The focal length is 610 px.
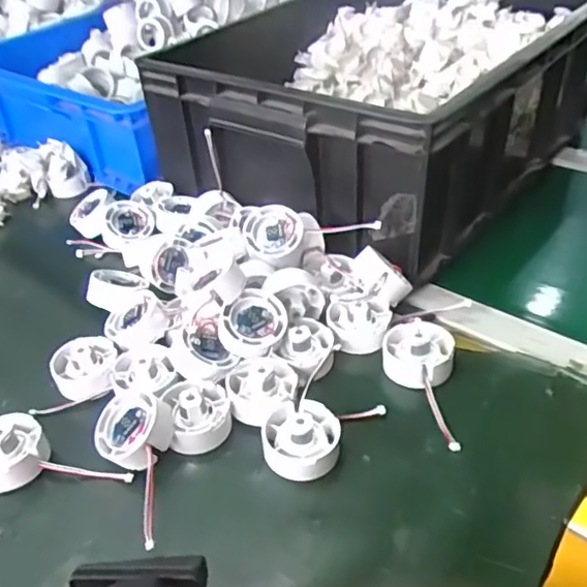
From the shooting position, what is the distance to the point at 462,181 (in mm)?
582

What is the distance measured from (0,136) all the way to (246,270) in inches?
22.12

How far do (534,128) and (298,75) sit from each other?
0.960 ft

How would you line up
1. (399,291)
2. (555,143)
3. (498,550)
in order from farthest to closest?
(555,143), (399,291), (498,550)

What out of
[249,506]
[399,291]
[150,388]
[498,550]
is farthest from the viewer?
[399,291]

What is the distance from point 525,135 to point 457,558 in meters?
0.49

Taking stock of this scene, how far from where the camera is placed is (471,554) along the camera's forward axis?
369 millimetres

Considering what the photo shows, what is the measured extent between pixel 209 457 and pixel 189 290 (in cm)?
13.9

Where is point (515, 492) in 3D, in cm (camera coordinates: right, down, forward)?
(14.3, 12.9, 40.1)

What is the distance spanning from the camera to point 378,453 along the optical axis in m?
0.43

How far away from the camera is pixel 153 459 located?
41.1cm

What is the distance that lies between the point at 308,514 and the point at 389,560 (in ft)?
0.20

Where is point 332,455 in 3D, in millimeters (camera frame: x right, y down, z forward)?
(27, 112, 424)

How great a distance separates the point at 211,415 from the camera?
45.3 centimetres

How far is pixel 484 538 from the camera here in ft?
1.23

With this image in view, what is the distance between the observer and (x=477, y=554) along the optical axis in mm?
368

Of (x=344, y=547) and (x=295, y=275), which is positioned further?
(x=295, y=275)

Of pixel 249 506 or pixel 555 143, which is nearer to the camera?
pixel 249 506

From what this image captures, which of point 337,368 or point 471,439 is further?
point 337,368

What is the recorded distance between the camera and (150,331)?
511mm

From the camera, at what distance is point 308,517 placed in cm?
40.0

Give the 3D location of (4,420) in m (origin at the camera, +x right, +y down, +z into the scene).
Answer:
(-0.217, 0.095, 0.445)

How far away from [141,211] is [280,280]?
8.70 inches
